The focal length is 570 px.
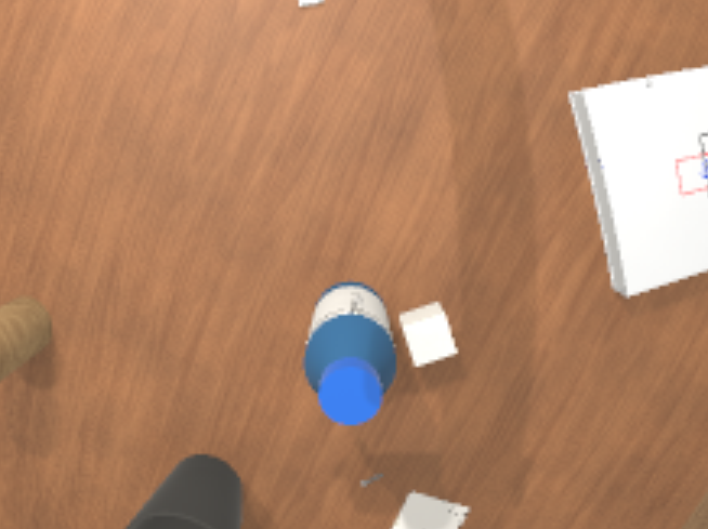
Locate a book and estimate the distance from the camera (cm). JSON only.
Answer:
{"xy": [703, 167], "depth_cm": 34.3}

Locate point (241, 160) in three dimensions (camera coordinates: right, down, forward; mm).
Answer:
(-74, -70, 369)

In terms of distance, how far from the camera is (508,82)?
14.13 inches

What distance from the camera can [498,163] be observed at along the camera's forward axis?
370 millimetres

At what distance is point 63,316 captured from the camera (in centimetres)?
38.8

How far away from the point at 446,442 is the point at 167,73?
336 mm

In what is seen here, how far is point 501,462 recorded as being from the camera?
41.4cm

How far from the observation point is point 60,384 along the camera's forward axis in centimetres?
39.9

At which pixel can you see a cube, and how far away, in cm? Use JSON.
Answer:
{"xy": [427, 332], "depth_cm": 36.2}

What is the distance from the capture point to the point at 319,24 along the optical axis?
1.153 ft

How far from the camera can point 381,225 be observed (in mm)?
378

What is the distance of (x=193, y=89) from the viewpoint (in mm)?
359

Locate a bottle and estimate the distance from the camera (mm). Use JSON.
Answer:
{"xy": [349, 352], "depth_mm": 275}

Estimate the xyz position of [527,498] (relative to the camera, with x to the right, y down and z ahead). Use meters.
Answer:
(0.143, 0.191, 0.421)
